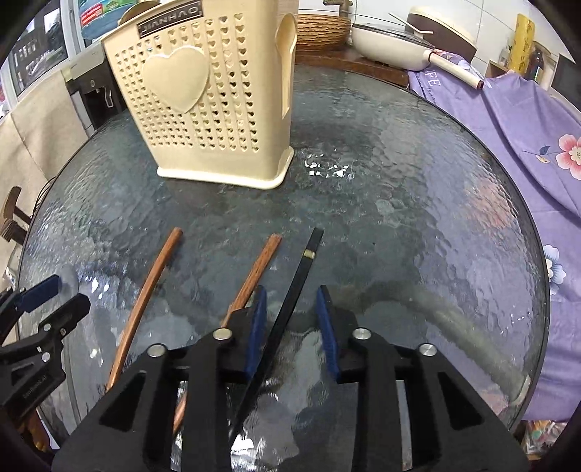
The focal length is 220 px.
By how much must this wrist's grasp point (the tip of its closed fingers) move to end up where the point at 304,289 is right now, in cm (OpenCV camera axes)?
(0.8, -0.3, 0.4)

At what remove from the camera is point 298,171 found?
193 mm

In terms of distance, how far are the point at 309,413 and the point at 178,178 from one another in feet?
0.71

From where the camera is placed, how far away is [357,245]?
15.1cm

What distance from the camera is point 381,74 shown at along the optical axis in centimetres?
49.4

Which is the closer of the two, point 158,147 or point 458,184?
point 158,147

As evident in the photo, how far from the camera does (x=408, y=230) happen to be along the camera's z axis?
0.16 meters

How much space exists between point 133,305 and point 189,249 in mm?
60

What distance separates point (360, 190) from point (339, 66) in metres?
0.57

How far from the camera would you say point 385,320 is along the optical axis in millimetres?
121

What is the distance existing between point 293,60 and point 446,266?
0.633 feet

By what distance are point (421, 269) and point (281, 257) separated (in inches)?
3.96

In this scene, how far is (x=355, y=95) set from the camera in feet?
1.03

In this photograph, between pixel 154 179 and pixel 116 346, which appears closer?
pixel 116 346

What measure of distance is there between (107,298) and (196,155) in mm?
137

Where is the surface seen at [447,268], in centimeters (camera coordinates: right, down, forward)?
(12.1, 2.6, 13.9)

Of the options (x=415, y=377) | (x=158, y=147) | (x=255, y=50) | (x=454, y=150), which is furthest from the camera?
(x=454, y=150)

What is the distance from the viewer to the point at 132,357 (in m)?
0.10

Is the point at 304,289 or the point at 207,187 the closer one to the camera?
the point at 304,289

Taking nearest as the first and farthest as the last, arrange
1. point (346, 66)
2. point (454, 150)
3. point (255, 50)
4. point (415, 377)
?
1. point (415, 377)
2. point (255, 50)
3. point (454, 150)
4. point (346, 66)

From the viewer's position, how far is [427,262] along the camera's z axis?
0.14 meters

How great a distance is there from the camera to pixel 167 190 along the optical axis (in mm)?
184

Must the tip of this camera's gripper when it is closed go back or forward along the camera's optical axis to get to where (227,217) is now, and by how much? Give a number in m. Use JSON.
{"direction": "forward", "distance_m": 0.036}

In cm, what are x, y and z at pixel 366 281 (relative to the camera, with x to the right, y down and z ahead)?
(4.9, 3.1, 13.6)

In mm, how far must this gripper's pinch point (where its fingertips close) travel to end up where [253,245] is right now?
44

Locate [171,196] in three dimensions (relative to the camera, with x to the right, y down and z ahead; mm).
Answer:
(-107, -34, 180)

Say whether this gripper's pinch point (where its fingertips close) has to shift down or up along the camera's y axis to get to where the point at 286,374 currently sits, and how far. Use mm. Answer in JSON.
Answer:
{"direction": "down", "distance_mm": 41}
